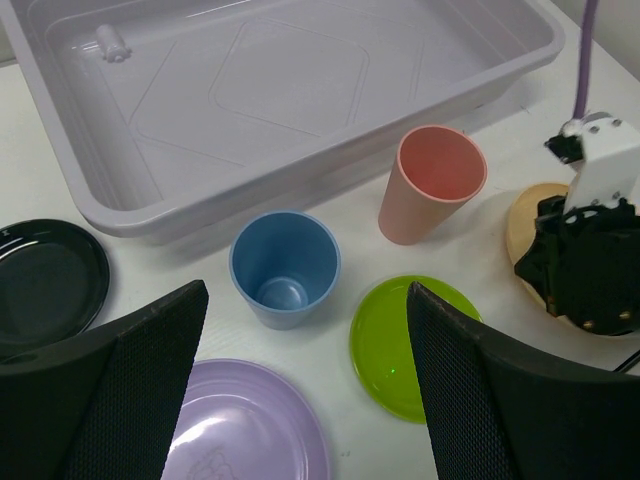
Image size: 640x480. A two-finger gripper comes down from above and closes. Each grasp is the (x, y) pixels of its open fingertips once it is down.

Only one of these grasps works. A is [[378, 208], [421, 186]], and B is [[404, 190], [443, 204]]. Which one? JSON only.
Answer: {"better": "A", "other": "too_narrow"}

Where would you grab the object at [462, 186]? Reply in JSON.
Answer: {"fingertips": [[380, 179], [467, 215]]}

